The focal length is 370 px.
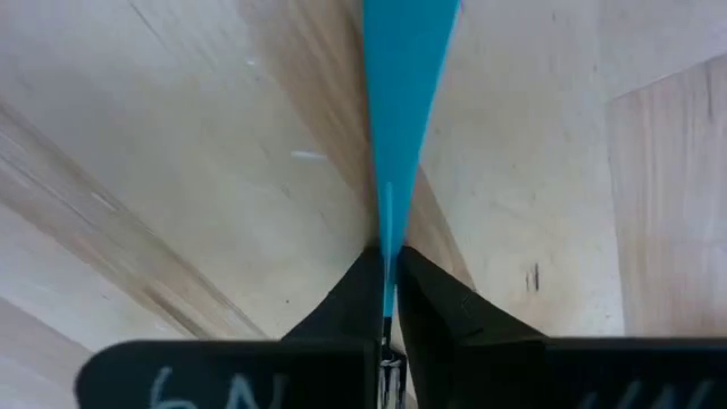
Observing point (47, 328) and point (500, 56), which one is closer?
point (500, 56)

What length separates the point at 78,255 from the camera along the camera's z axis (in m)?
0.092

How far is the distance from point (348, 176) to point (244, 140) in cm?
2.4

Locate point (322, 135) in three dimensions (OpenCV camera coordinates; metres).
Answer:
(-0.008, -0.015, 0.079)

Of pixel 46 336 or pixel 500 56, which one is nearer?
pixel 500 56

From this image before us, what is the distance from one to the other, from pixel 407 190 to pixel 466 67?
1.18 inches

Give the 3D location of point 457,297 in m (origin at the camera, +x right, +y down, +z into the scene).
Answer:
(0.019, 0.019, 0.075)

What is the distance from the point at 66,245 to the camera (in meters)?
0.090

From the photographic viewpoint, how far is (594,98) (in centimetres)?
7.9

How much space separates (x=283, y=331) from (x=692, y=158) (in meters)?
0.119

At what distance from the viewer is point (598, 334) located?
13.0 cm

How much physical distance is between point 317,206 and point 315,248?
13mm

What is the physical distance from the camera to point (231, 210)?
8.8cm

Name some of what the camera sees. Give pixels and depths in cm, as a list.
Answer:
- teal handle [403,68]: 7.3 cm
- table [172,170]: 8.1 cm

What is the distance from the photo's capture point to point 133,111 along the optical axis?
0.073m

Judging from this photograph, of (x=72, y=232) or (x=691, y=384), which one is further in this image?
(x=72, y=232)

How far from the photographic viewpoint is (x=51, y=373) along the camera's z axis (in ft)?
0.389

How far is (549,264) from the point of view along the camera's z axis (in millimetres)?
107
